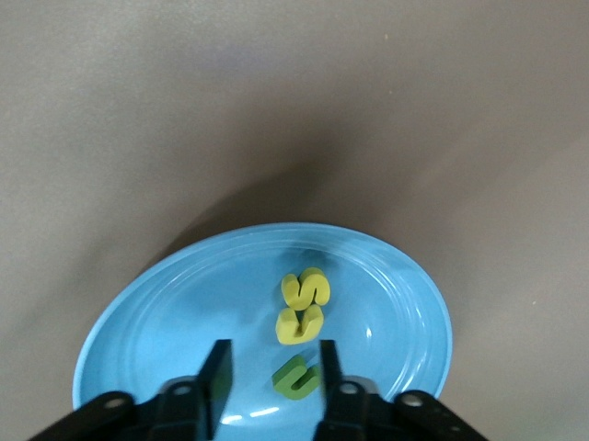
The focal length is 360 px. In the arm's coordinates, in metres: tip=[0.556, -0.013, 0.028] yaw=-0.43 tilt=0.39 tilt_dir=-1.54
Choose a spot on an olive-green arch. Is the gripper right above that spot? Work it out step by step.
Olive-green arch: pixel (298, 377)
Spot straight below the gripper: (267, 316)
Gap right in the image ≈ 0.015 m
Gap up in the image ≈ -0.042 m
Image right, in the arm's axes = (cos(yaw), sin(yaw)) = (cos(-0.43), sin(-0.43)) = (0.909, -0.417)
Image up, in the arm's axes = (-sin(yaw), cos(yaw)) = (0.417, 0.909)
Move = gap right × image right + gap up × image up = 0.015 × (0.909, -0.417) + (-0.042) × (0.417, 0.909) = (-0.004, -0.044) m
Target = tip + move = (0.556, -0.013) + (-0.004, -0.044) = (0.552, -0.057) m
Length of the move = √((-0.004)² + (-0.044)²) = 0.044 m
Lined up (within 0.02 m)? 0.044 ≥ 0.02, so no
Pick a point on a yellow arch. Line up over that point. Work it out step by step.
Yellow arch: pixel (303, 325)
Spot straight below the gripper: (267, 316)
Gap right in the image ≈ 0.017 m
Gap up in the image ≈ -0.002 m
Image right, in the arm's axes = (cos(yaw), sin(yaw)) = (cos(-0.43), sin(-0.43)) = (0.909, -0.417)
Image up, in the arm's axes = (-sin(yaw), cos(yaw)) = (0.417, 0.909)
Move = gap right × image right + gap up × image up = 0.017 × (0.909, -0.417) + (-0.002) × (0.417, 0.909) = (0.015, -0.009) m
Target = tip + move = (0.556, -0.013) + (0.015, -0.009) = (0.571, -0.022) m
Length of the move = √(0.015² + (-0.009)²) = 0.017 m
Lined up before moving (within 0.02 m)? 0.017 < 0.02, so yes
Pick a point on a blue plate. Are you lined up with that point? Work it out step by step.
Blue plate: pixel (174, 312)
Spot straight below the gripper: (267, 316)
Gap right in the image ≈ -0.047 m
Gap up in the image ≈ 0.011 m
Image right, in the arm's axes = (cos(yaw), sin(yaw)) = (cos(-0.43), sin(-0.43)) = (0.909, -0.417)
Image up, in the arm's axes = (-sin(yaw), cos(yaw)) = (0.417, 0.909)
Move = gap right × image right + gap up × image up = -0.047 × (0.909, -0.417) + 0.011 × (0.417, 0.909) = (-0.038, 0.030) m
Target = tip + move = (0.556, -0.013) + (-0.038, 0.030) = (0.518, 0.017) m
Length of the move = √((-0.038)² + 0.030²) = 0.048 m
Lined up (within 0.02 m)? 0.048 ≥ 0.02, so no
